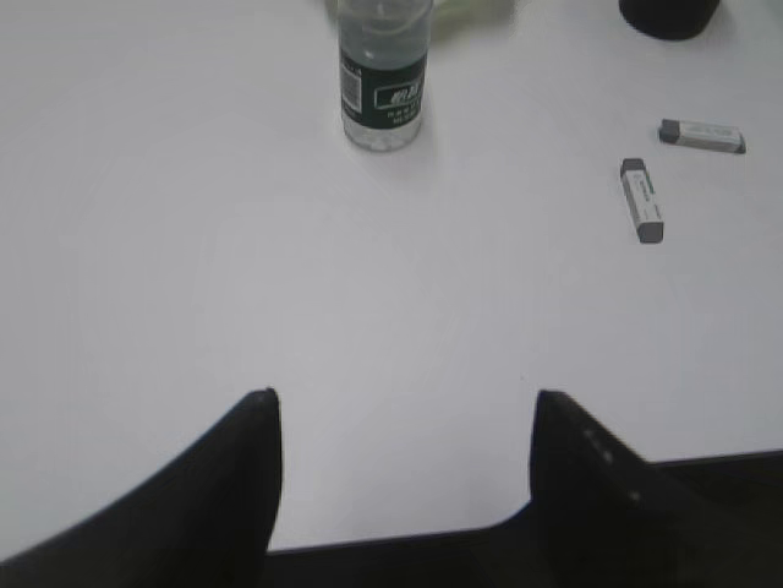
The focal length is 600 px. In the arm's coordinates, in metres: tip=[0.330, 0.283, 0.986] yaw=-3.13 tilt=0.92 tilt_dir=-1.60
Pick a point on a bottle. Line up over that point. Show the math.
Bottle: pixel (384, 33)
Spot straight below the gripper: (375, 567)
Error right in the image: about -0.004 m
Error up in the image: about 0.277 m
Image right, in the arm's axes = (cos(yaw), sin(yaw)) = (cos(-3.13), sin(-3.13)) = (-1.000, -0.012)
Image up, in the arm's axes = (-sin(yaw), cos(yaw)) = (0.012, -1.000)
Move = error right * image right + error up * image up = -0.004 * (-1.000, -0.012) + 0.277 * (0.012, -1.000) = (0.007, -0.277) m
Goal = tip + move = (0.330, 0.283) + (0.007, -0.277) = (0.337, 0.006) m
Length of the move = sqrt(0.007^2 + (-0.277)^2) = 0.277 m
Lined up already (within 0.02 m)? 0.277 >= 0.02, so no
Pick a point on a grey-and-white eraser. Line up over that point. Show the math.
Grey-and-white eraser: pixel (640, 192)
Spot straight below the gripper: (375, 567)
Error right in the image: about 0.180 m
Error up in the image: about 0.237 m
Image right, in the arm's axes = (cos(yaw), sin(yaw)) = (cos(-3.13), sin(-3.13)) = (-1.000, -0.012)
Image up, in the arm's axes = (-sin(yaw), cos(yaw)) = (0.012, -1.000)
Move = error right * image right + error up * image up = 0.180 * (-1.000, -0.012) + 0.237 * (0.012, -1.000) = (-0.177, -0.239) m
Goal = tip + move = (0.330, 0.283) + (-0.177, -0.239) = (0.153, 0.044) m
Length of the move = sqrt((-0.177)^2 + (-0.239)^2) = 0.297 m
Lined up already (within 0.02 m)? 0.297 >= 0.02, so no
